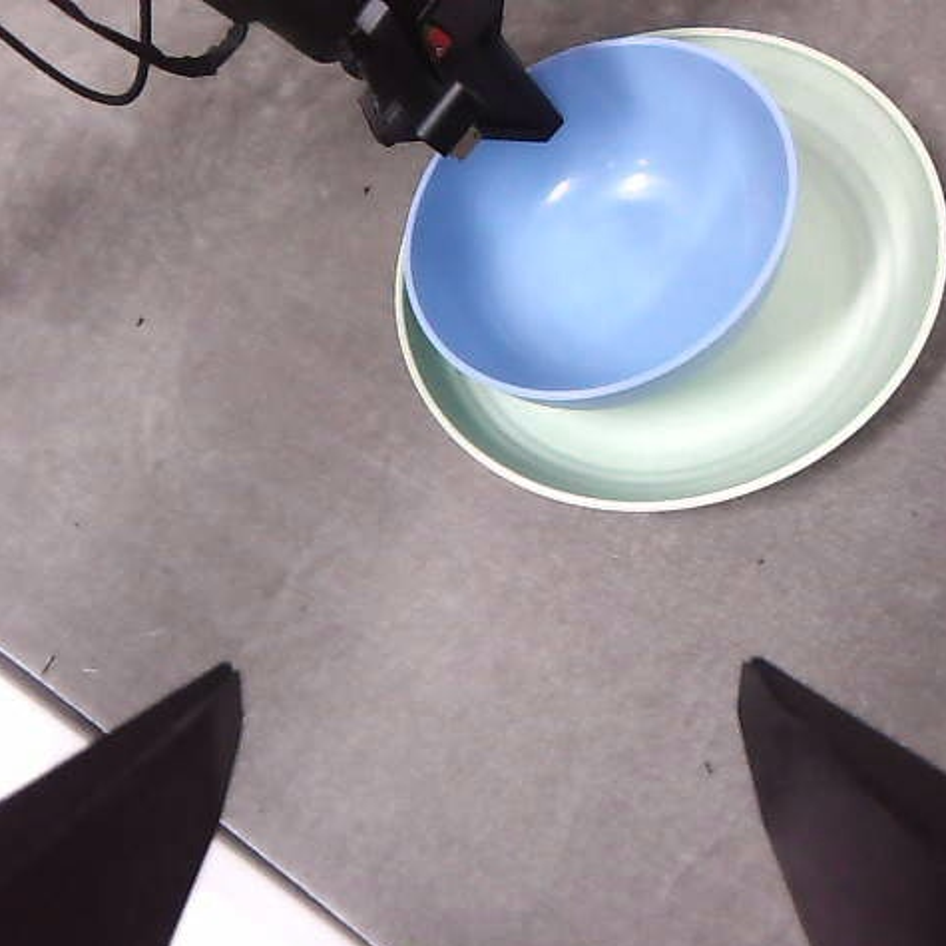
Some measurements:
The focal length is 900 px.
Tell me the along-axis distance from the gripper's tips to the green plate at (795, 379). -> 216 millimetres
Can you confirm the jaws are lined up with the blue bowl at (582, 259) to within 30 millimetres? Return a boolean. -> false
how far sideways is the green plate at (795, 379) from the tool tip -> right 112 millimetres
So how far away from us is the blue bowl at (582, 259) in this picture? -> 364 millimetres
